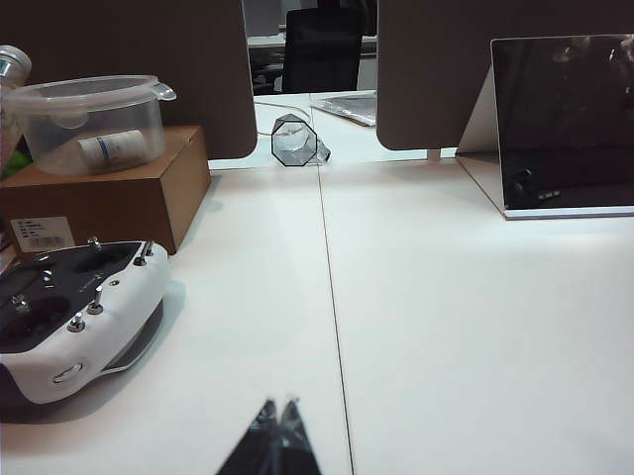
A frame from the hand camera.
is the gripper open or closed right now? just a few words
closed or nearly closed

what depth is point (411, 374) at
12.8 in

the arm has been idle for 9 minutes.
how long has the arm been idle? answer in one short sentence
the arm has been idle for 9 minutes.

Which lies at the greater depth: the white remote controller at (75, 307) or point (580, 252)?
point (580, 252)

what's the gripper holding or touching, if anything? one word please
nothing

i need the depth for point (305, 104)
47.5 in

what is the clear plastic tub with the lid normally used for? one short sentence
it's normally used for storing food or small items.

